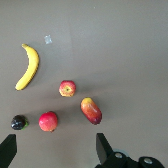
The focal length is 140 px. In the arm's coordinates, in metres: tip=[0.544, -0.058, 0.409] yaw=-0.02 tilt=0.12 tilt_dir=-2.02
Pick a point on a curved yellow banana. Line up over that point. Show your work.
Curved yellow banana: at (28, 68)
Going straight down, the gripper lands at: (67, 83)
Offset right in the picture ≈ -0.155 m
Offset up in the picture ≈ 0.059 m
Picture right, in the arm's axes = (cos(yaw), sin(yaw)) = (cos(-0.02), sin(-0.02)) = (1.000, -0.020)
Picture up, in the arm's axes = (-sin(yaw), cos(yaw)) = (0.020, 1.000)
Move = offset right * picture right + offset up * picture up = -0.155 * (1.000, -0.020) + 0.059 * (0.020, 1.000) = (-0.154, 0.062) m
New position = tip + move = (0.544, -0.058) + (-0.154, 0.062) = (0.390, 0.004) m
Length of the move = sqrt((-0.154)^2 + 0.062^2) = 0.166 m
Already lined up (within 0.02 m)? 0.166 >= 0.02, so no
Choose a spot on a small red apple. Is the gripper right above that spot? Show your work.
Small red apple: at (67, 88)
Going straight down, the gripper lands at: (67, 83)
Offset right in the picture ≈ -0.001 m
Offset up in the picture ≈ -0.019 m
Picture right, in the arm's axes = (cos(yaw), sin(yaw)) = (cos(-0.02), sin(-0.02)) = (1.000, -0.020)
Picture up, in the arm's axes = (-sin(yaw), cos(yaw)) = (0.020, 1.000)
Move = offset right * picture right + offset up * picture up = -0.001 * (1.000, -0.020) + (-0.019) * (0.020, 1.000) = (-0.001, -0.019) m
New position = tip + move = (0.544, -0.058) + (-0.001, -0.019) = (0.543, -0.077) m
Length of the move = sqrt((-0.001)^2 + (-0.019)^2) = 0.019 m
Lined up (within 0.02 m)? 0.019 < 0.02, so yes
